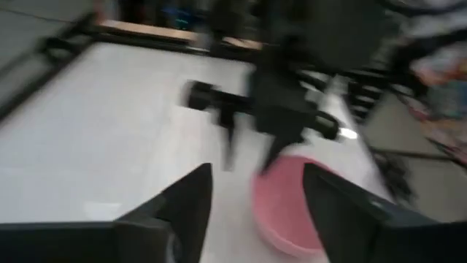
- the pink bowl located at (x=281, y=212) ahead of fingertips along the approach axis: 0.20 m
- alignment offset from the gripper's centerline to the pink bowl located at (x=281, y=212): right: 0.06 m, down: 0.18 m
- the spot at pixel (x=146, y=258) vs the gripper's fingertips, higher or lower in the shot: lower
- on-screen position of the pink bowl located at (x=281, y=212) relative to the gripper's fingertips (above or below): below
